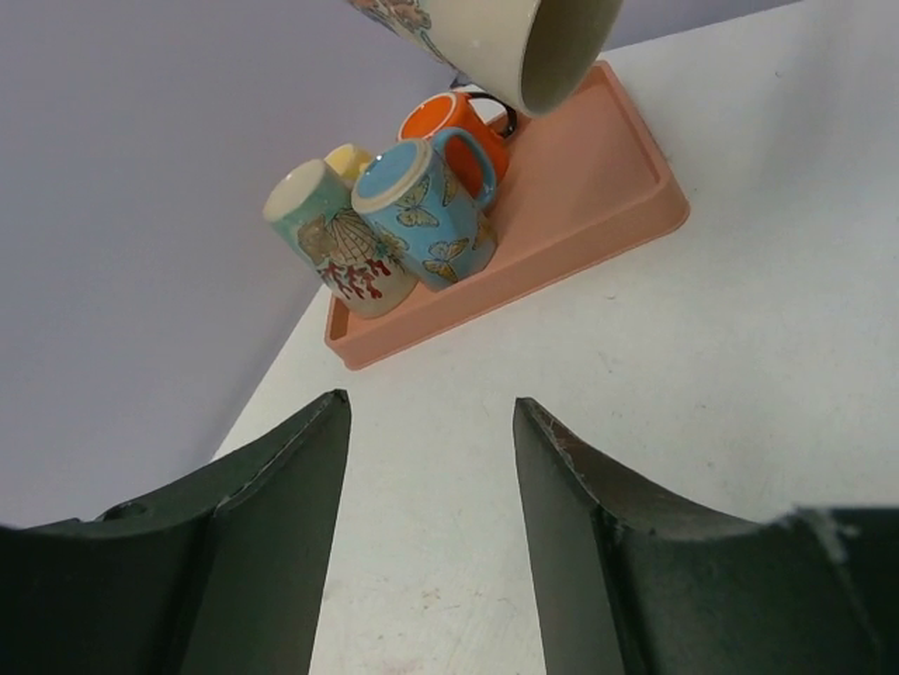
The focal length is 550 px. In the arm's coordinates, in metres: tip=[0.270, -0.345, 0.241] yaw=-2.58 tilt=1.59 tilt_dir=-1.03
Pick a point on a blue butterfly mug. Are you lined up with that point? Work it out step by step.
Blue butterfly mug: pixel (410, 196)
Where the gripper would land if it went straight down: (661, 612)
Gap right in the image: about -0.091 m
Gap up in the image: about 0.288 m
Image right, in the arm's axes = (cos(yaw), sin(yaw)) = (cos(-2.58), sin(-2.58)) = (-0.846, -0.533)
Image up, in the arm's axes = (-sin(yaw), cos(yaw)) = (0.533, -0.846)
Move = gap right * image right + gap up * image up = -0.091 * (-0.846, -0.533) + 0.288 * (0.533, -0.846) = (0.230, -0.195) m
Goal = tip + move = (0.270, -0.345) + (0.230, -0.195) = (0.500, -0.540) m
Distance to move = sqrt(0.230^2 + (-0.195)^2) = 0.302 m
Lined up (within 0.02 m)? 0.302 >= 0.02, so no
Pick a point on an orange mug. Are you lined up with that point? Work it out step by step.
Orange mug: pixel (451, 108)
Where the gripper would land if it went straight down: (661, 612)
Gap right in the image: about -0.061 m
Gap up in the image: about 0.421 m
Image right, in the arm's axes = (cos(yaw), sin(yaw)) = (cos(-2.58), sin(-2.58)) = (-0.846, -0.533)
Image up, in the arm's axes = (-sin(yaw), cos(yaw)) = (0.533, -0.846)
Move = gap right * image right + gap up * image up = -0.061 * (-0.846, -0.533) + 0.421 * (0.533, -0.846) = (0.276, -0.324) m
Goal = tip + move = (0.270, -0.345) + (0.276, -0.324) = (0.546, -0.669) m
Distance to move = sqrt(0.276^2 + (-0.324)^2) = 0.426 m
Lined up (within 0.02 m)? 0.426 >= 0.02, so no
